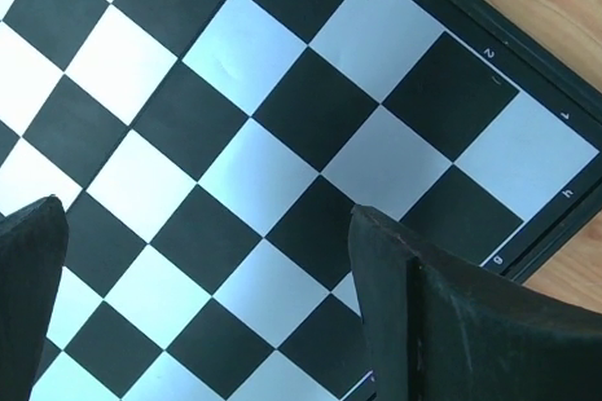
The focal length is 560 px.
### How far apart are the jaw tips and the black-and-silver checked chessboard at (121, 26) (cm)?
10.8 cm.

